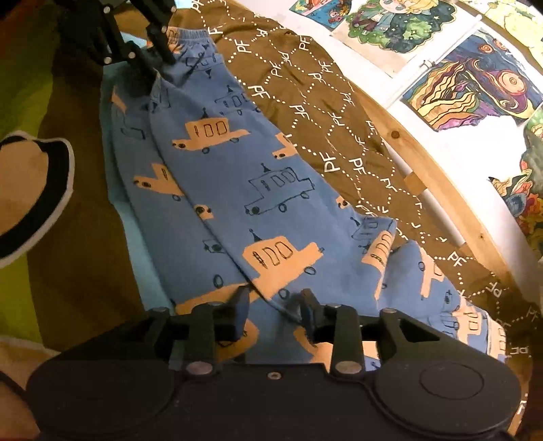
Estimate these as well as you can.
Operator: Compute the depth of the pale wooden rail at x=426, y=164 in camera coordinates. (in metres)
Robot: 0.448
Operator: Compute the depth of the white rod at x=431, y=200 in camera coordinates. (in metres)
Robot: 0.460
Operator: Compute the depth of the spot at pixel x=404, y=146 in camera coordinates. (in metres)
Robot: 0.472
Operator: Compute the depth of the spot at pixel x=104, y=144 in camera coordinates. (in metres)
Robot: 0.174
